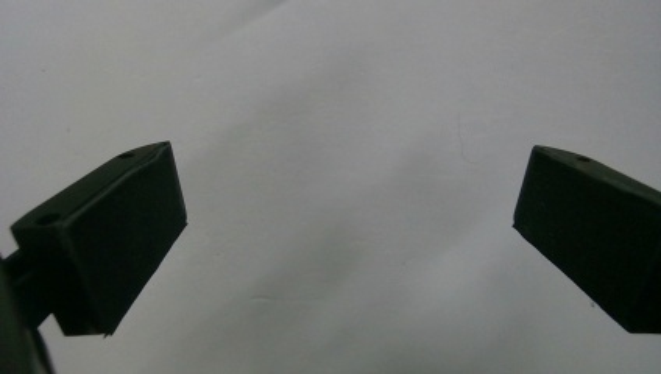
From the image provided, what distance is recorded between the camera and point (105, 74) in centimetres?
19.7

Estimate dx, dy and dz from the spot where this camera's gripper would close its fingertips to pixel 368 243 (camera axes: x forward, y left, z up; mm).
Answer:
(45, -12, -30)

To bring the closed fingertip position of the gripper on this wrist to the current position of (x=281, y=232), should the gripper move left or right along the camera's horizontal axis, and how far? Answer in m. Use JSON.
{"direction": "left", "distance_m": 0.028}

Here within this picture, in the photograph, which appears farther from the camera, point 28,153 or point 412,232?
point 28,153

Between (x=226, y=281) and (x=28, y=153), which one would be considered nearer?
(x=226, y=281)

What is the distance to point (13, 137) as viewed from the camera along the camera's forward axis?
0.607 ft

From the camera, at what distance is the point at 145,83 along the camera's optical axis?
7.60 inches

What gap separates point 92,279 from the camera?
6.0 cm

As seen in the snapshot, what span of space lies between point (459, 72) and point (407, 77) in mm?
28

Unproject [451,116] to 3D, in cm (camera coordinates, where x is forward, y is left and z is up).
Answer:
(17.3, -6.2, 3.6)

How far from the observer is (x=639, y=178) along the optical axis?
0.155 m

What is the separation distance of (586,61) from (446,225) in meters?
0.121

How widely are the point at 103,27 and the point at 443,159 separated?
0.221m

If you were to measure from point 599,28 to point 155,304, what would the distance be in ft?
0.878

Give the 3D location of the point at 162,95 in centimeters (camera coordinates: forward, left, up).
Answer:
(18.9, 9.4, 5.1)

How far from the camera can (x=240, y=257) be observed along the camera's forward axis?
0.154 m

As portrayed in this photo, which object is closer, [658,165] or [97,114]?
[658,165]

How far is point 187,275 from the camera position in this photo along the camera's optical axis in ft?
0.500

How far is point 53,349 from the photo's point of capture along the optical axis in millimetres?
142

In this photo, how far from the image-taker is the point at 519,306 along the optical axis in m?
0.140

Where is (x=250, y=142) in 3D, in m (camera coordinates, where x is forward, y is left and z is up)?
(0.175, 0.042, 0.023)

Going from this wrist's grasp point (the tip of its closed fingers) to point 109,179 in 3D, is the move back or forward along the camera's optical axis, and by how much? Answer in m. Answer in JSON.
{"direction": "back", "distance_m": 0.040}

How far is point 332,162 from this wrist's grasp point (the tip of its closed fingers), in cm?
6.1

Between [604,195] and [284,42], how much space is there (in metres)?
0.176

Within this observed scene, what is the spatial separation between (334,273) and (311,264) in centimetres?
1.1
